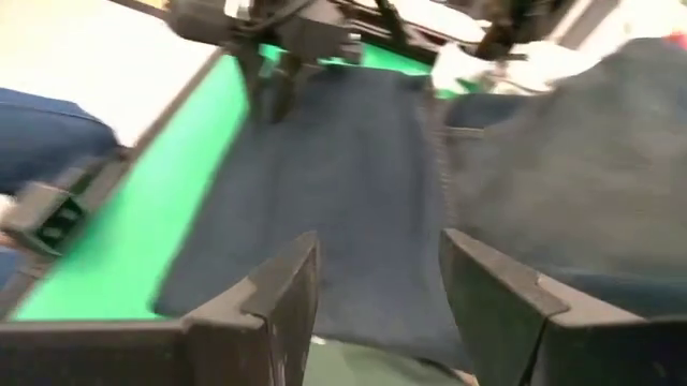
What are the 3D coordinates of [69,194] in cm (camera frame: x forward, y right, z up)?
(29.1, -23.2, 0.0)

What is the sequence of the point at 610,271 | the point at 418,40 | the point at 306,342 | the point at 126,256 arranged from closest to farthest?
the point at 306,342 < the point at 610,271 < the point at 126,256 < the point at 418,40

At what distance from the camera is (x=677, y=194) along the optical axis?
0.224 meters

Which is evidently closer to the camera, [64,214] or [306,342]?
[306,342]

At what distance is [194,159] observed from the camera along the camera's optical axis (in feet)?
1.258

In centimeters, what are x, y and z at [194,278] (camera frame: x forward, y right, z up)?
(30.1, -12.9, -7.3)

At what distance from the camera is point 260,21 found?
29.5 centimetres

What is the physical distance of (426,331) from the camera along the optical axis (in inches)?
10.14

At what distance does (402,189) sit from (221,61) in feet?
1.054

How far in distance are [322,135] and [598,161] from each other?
24.1cm

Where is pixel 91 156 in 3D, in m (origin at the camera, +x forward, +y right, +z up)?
(0.353, -0.258, 0.040)

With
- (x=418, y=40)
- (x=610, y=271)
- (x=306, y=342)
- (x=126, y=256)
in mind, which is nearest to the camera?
(x=306, y=342)

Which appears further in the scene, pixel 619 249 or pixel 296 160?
pixel 296 160

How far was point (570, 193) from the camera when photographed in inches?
10.42

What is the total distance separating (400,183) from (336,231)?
77mm

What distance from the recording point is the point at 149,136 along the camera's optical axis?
0.386 m

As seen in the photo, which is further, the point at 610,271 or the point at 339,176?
the point at 339,176

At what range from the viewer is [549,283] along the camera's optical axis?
70mm

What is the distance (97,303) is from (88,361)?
317 mm

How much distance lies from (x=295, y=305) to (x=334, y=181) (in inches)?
10.37

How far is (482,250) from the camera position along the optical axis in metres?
0.087

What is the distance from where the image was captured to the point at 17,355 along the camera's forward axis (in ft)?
0.115

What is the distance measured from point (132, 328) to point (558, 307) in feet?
0.214
